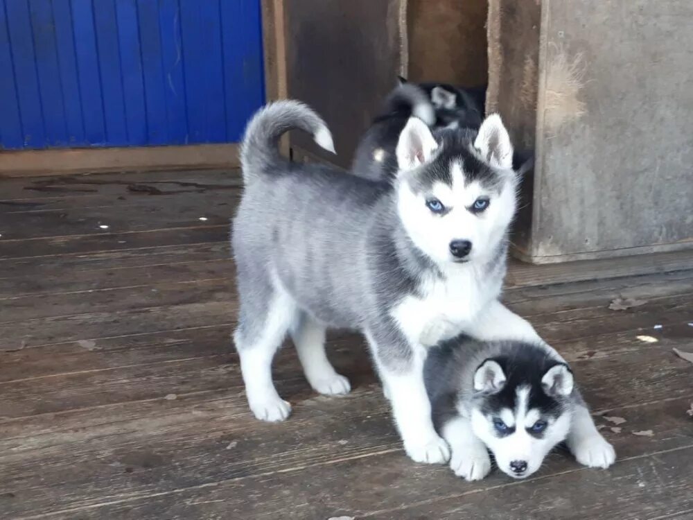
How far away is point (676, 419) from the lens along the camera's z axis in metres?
2.58

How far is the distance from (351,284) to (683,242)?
240 centimetres

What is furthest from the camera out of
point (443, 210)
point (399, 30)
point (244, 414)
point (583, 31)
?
point (399, 30)

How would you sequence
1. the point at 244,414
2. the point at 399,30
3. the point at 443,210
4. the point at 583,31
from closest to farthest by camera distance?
the point at 443,210 < the point at 244,414 < the point at 583,31 < the point at 399,30

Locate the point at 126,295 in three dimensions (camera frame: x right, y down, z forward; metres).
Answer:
(-1.09, 0.17, 3.77)

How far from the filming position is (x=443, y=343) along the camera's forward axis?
2.60m

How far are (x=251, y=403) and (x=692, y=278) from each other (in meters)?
2.49

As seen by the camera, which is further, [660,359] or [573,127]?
[573,127]

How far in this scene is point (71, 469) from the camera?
2344mm

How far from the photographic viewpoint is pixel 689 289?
148 inches

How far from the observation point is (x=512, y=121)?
3.75m

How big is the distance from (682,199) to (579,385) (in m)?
1.58

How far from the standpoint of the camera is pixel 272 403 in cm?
262

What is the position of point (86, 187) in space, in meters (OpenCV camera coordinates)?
(-1.98, -0.55, 5.81)

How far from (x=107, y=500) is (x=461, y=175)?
4.50ft

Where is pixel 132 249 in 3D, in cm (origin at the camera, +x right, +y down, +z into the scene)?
(-125, -6, 443)

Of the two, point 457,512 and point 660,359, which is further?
point 660,359

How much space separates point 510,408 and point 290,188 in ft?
3.30

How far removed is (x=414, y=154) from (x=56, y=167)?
15.7ft

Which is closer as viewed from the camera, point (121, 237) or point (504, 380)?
point (504, 380)

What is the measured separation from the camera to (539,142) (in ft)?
11.7

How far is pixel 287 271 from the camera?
2488 millimetres

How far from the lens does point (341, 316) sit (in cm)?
243
